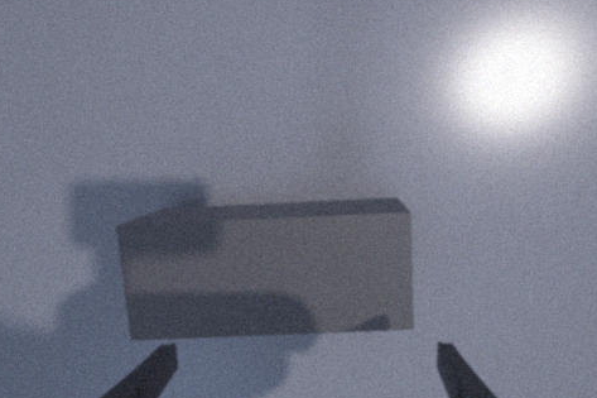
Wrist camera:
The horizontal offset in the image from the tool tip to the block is 0.6 inches to the left.
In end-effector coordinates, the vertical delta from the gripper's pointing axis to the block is 0.5 inches up.
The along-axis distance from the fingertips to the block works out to 1.2 inches.
